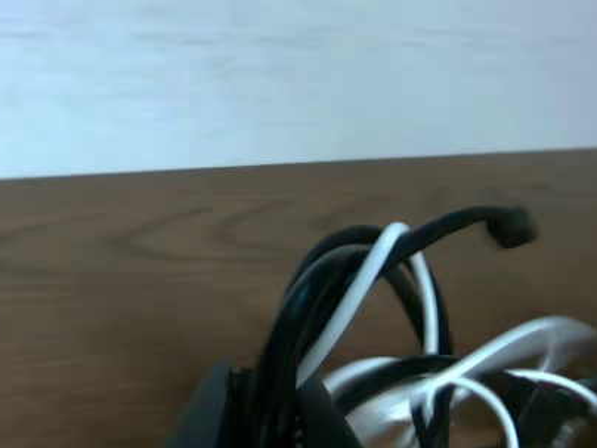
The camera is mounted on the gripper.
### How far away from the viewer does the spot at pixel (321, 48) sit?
0.465 m or so.

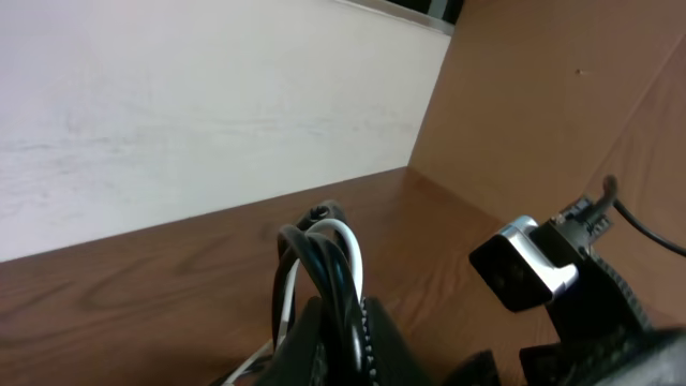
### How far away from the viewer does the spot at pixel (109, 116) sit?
0.399 m or so.

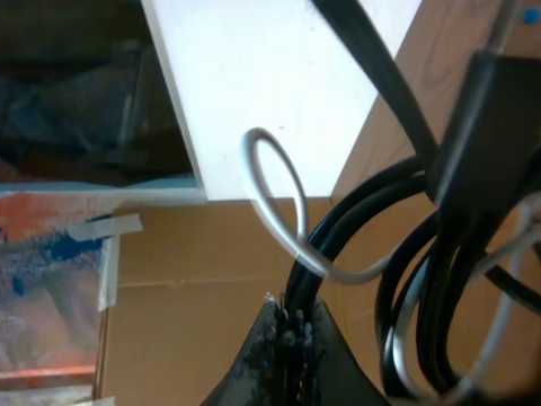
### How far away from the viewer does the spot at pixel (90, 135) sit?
1.089 m or so.

